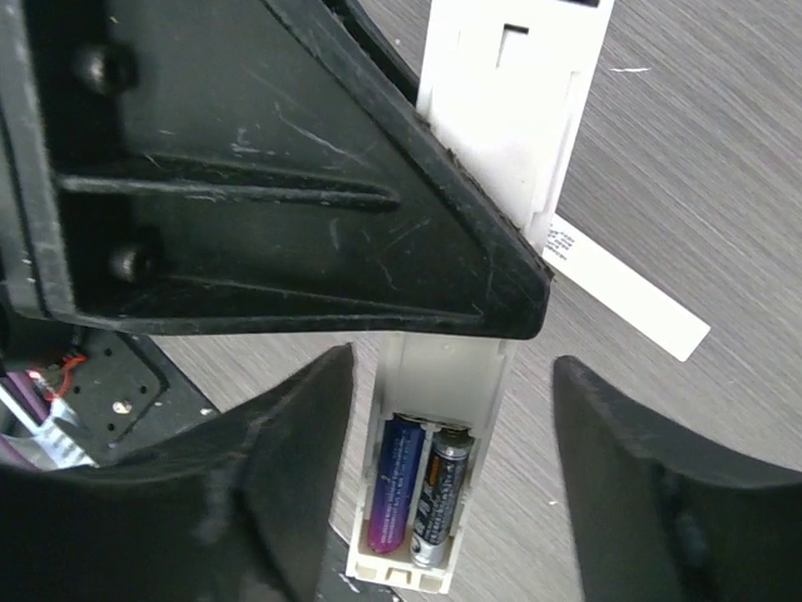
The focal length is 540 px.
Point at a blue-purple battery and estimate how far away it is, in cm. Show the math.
Pixel: (396, 483)
Endpoints: (374, 482), (414, 489)
Size in the image = √((414 − 374)² + (489 − 482)²) = 41 px
Physical size ≈ 1.0 cm
Distance from the camera = focal length × physical size ÷ size in the image = 540 × 1.0 ÷ 41 = 13.2 cm
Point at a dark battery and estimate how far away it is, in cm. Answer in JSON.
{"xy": [441, 496], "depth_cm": 13.2}
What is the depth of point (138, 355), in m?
0.400
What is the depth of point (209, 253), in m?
0.096
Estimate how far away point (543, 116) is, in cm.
9.3
